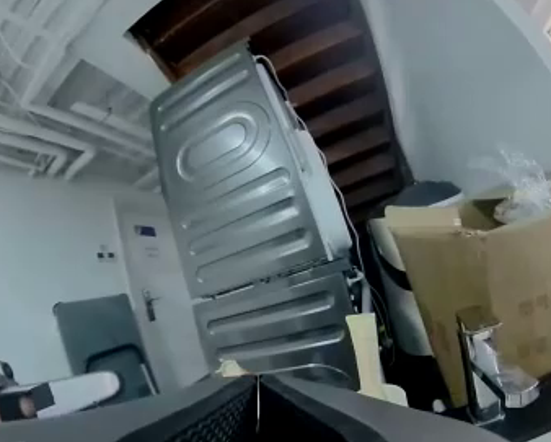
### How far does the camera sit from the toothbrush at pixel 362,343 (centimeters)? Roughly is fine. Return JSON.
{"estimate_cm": 33}

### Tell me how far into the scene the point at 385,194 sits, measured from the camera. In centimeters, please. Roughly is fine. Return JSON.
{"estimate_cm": 223}

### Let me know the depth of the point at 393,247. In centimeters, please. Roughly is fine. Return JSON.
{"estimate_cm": 118}

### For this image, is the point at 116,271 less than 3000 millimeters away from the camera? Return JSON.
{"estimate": true}

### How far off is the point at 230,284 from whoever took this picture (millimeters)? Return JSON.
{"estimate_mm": 709}

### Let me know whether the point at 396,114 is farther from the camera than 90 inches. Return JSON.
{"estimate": false}

